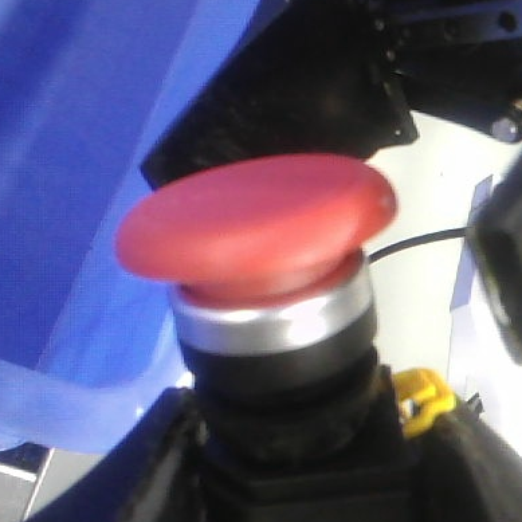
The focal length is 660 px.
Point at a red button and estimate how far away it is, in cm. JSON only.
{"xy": [258, 227], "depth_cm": 8.2}
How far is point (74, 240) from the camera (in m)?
0.332
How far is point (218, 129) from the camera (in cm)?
15.6
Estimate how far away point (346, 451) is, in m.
0.100
